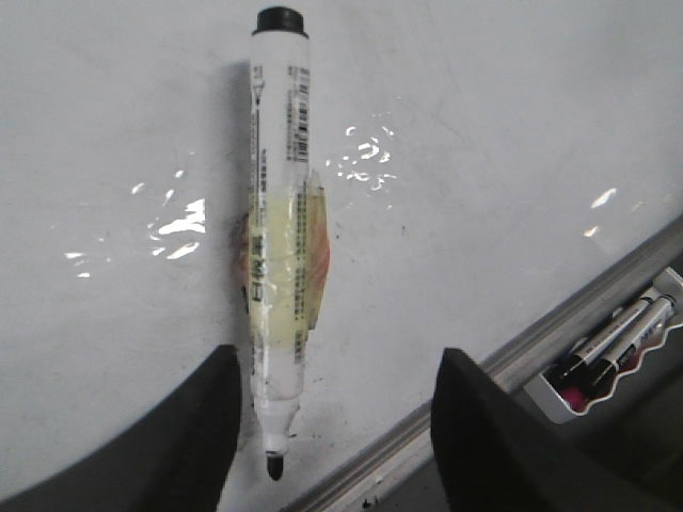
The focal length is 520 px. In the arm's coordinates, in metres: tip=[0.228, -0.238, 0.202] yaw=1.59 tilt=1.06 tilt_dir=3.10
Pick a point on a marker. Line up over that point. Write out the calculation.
Marker: at (280, 213)
Spot straight below the gripper: (309, 467)
Error right in the image ≈ -0.017 m
Error up in the image ≈ 0.044 m
Image right, in the arm's axes = (cos(yaw), sin(yaw)) = (cos(1.59), sin(1.59)) = (-0.019, 1.000)
Image up, in the arm's axes = (-sin(yaw), cos(yaw)) = (-1.000, -0.019)
Move = error right × image right + error up × image up = -0.017 × (-0.019, 1.000) + 0.044 × (-1.000, -0.019) = (-0.044, -0.018) m
Goal = tip + move = (0.228, -0.238) + (-0.044, -0.018) = (0.184, -0.256) m
Distance to move = √((-0.044)² + (-0.018)²) = 0.048 m
Lined up to begin with (within 0.02 m)? 0.048 ≥ 0.02, so no
